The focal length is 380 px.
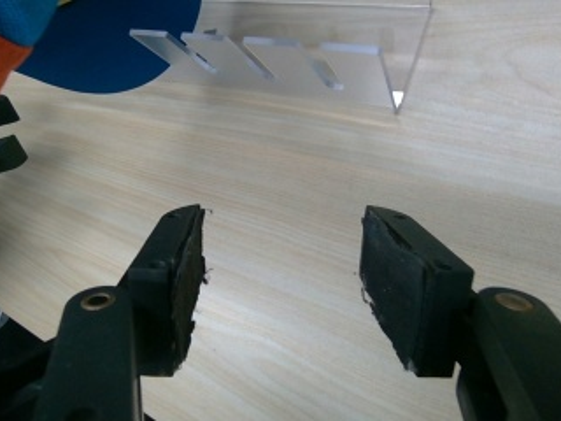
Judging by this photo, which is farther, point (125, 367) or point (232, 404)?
point (232, 404)

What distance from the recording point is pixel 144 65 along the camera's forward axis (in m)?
0.228

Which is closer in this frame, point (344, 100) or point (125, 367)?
point (125, 367)

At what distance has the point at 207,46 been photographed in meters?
0.193

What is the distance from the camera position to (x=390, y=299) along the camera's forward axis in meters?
0.087

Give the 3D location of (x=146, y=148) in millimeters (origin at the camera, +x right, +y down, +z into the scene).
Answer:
(-100, -47, 278)

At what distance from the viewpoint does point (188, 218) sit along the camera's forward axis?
9.1 cm

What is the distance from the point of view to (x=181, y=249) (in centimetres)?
7.7

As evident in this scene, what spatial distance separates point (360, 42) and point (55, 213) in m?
0.268

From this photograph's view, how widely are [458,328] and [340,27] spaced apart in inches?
8.08

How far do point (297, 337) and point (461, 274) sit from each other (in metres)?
0.158

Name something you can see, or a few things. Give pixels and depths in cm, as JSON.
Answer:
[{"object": "blue cloth", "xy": [107, 41], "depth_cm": 20.2}]

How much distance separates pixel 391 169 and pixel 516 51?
0.264 feet

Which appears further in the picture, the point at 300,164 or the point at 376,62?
the point at 300,164

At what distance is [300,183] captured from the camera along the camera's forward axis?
0.749 ft

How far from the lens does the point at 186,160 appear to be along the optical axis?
10.32 inches

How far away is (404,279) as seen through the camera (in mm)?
81

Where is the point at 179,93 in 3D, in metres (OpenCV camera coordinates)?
(-0.074, -0.085, 0.273)
